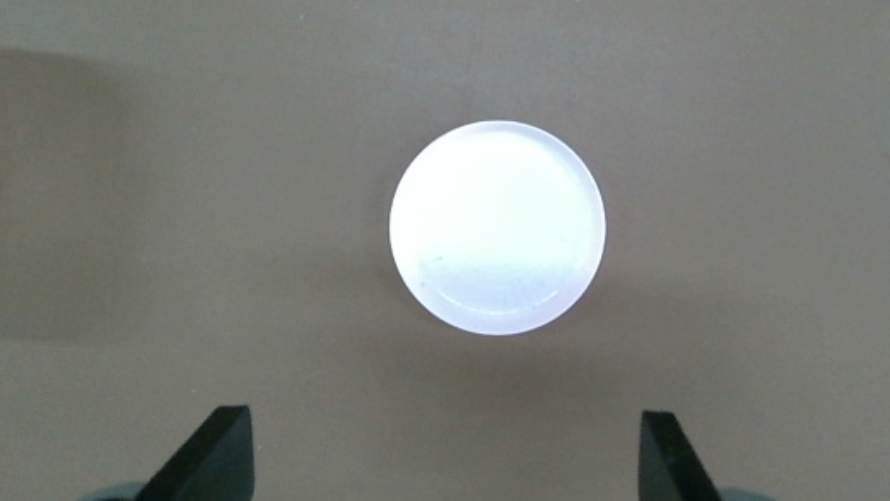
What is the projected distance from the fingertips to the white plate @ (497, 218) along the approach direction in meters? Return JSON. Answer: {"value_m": 0.413}
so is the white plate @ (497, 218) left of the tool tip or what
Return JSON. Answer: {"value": false}
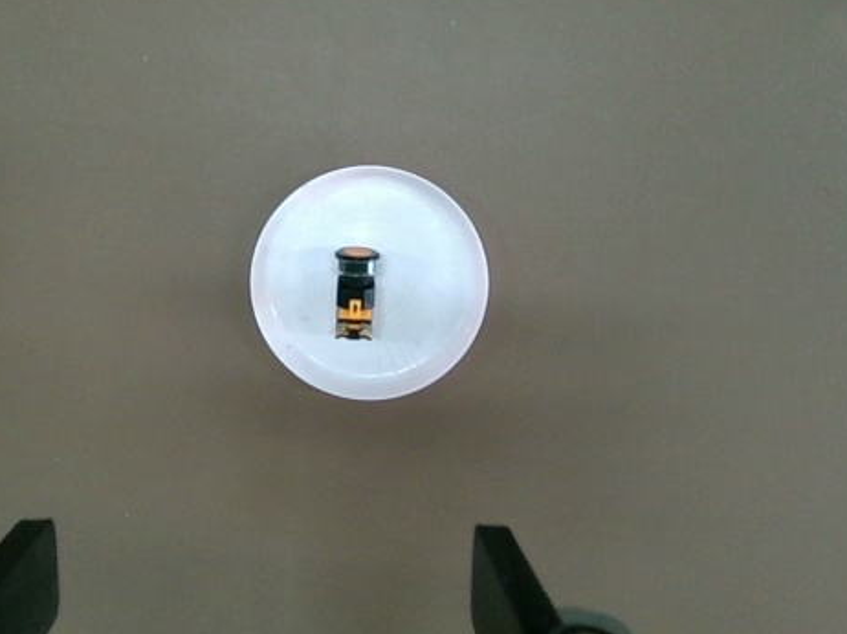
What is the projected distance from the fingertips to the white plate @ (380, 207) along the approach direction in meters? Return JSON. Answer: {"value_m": 0.396}
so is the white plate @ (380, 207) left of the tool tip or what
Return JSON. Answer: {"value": false}
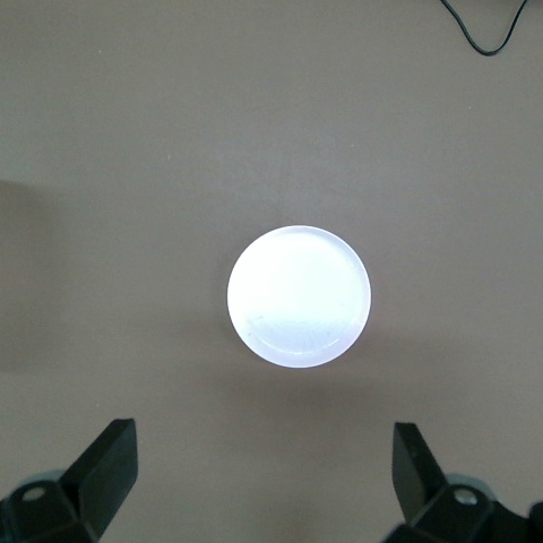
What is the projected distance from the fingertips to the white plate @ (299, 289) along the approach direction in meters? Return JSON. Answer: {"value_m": 0.412}
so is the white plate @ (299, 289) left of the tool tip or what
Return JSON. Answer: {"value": false}
